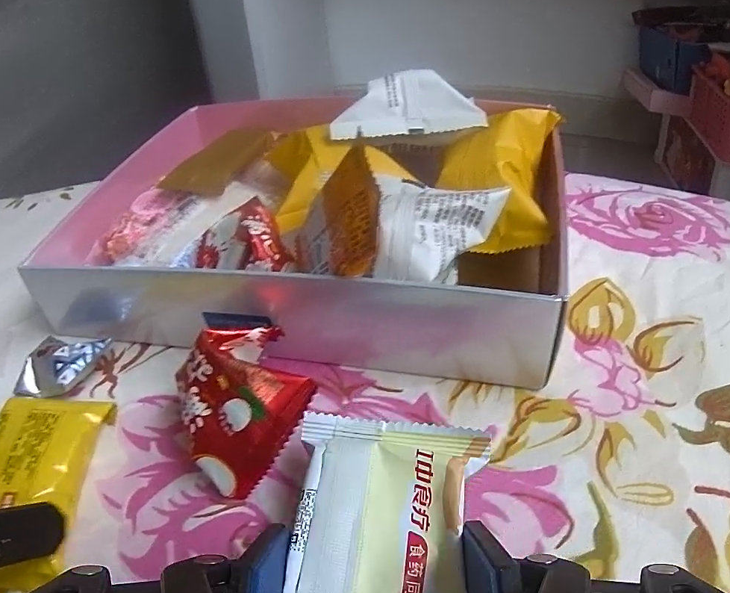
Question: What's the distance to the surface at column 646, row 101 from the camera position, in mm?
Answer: 876 millimeters.

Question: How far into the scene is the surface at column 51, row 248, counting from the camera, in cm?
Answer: 26 centimeters.

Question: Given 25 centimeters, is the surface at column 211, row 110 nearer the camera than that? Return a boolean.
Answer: False

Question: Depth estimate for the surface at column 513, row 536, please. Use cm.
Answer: 16 centimeters.

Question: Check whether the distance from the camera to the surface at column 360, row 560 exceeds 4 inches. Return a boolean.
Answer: True

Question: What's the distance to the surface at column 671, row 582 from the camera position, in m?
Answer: 0.07 meters.

